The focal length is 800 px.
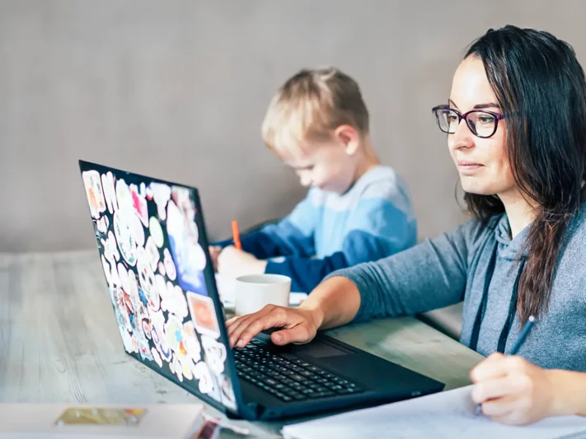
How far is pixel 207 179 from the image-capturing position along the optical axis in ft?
7.29

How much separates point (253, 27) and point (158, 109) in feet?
1.10

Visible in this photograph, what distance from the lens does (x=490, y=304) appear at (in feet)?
3.74

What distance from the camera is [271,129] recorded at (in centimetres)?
184

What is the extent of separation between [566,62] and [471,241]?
343 millimetres

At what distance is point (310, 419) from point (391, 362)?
0.19 meters

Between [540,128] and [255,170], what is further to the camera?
[255,170]

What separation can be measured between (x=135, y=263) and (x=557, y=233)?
1.71 feet

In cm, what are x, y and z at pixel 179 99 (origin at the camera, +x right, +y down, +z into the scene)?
(-30, -32, 217)

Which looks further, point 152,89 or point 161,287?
point 152,89

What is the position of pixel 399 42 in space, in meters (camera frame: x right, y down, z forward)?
(0.30, -0.49, 2.23)

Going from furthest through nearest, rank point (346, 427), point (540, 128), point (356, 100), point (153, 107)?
1. point (153, 107)
2. point (356, 100)
3. point (540, 128)
4. point (346, 427)

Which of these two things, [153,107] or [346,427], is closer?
[346,427]

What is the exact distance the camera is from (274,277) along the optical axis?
1219 millimetres

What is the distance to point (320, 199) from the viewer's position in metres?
1.96

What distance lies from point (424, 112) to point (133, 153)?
807mm

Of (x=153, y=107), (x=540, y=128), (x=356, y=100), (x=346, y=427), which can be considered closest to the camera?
(x=346, y=427)

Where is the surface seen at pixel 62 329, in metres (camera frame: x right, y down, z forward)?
(-0.34, 0.16, 1.22)

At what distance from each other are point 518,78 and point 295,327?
1.41ft

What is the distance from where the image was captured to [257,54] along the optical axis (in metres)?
2.18

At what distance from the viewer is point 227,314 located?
4.13ft

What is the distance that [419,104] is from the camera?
2250 millimetres

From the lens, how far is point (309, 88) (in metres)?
1.82
